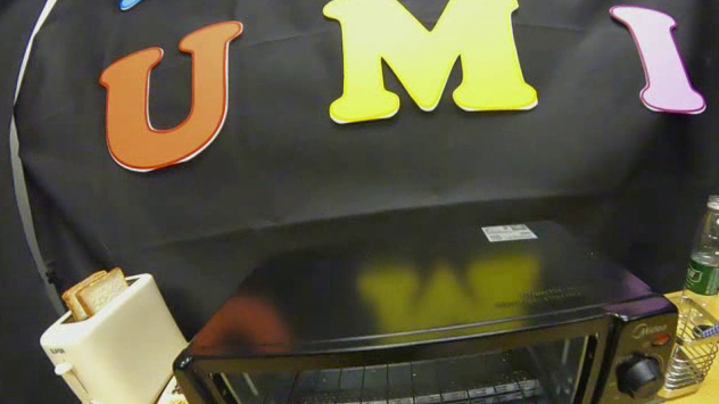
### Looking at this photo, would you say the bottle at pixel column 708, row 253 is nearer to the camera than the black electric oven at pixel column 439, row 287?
No.

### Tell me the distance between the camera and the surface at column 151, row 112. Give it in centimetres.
61.7

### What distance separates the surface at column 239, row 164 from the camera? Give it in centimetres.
62.5

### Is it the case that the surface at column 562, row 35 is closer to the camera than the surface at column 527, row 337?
No.

